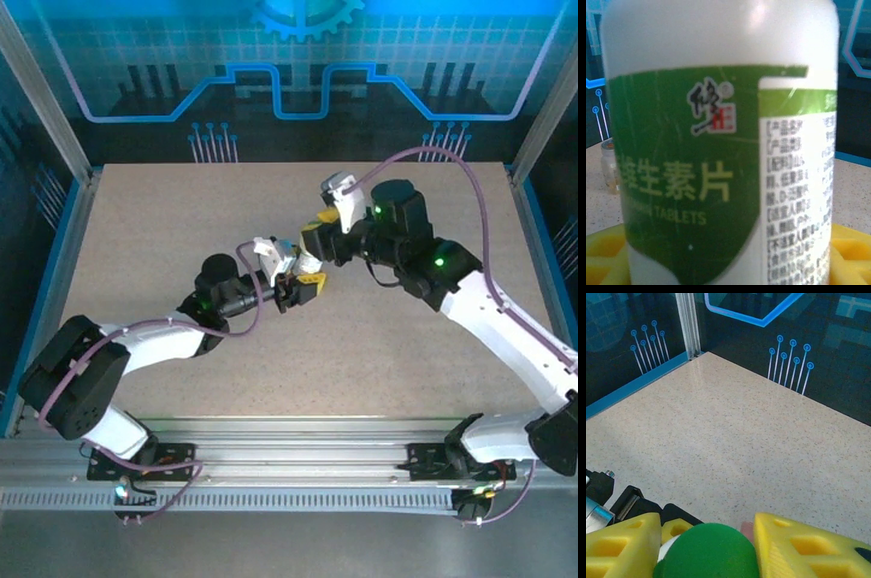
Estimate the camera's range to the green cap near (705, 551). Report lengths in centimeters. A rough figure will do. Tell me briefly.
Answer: From where the picture was taken, the green cap near (705, 551) is about 8 centimetres away.
